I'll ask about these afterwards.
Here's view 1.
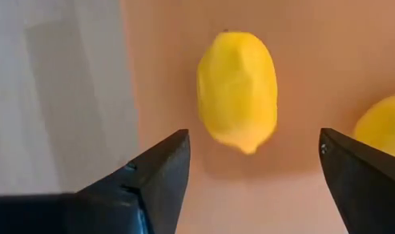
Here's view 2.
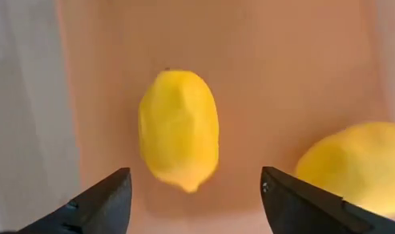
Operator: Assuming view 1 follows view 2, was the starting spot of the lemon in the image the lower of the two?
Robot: yes
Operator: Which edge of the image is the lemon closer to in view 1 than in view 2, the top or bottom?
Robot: top
